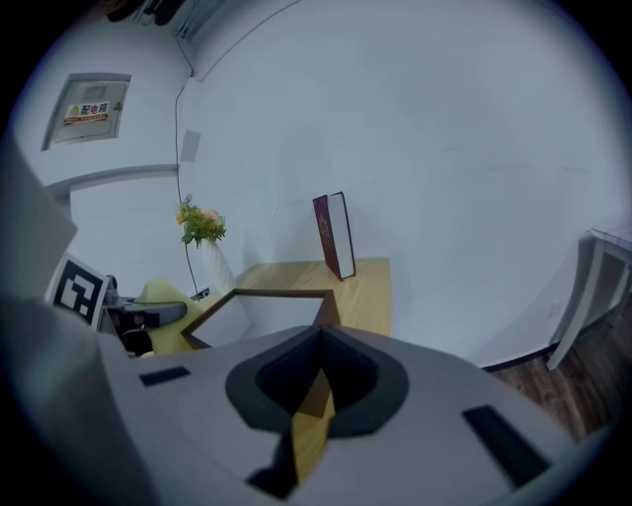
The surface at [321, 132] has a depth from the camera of 41 cm.
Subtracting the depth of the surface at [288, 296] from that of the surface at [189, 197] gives 10 cm.
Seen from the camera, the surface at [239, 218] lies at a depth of 67 cm.
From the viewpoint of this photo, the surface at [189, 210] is 33 cm away.
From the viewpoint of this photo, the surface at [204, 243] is 39 cm away.
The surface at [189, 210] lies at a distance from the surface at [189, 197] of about 4 cm.
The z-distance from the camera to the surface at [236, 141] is 55 cm.
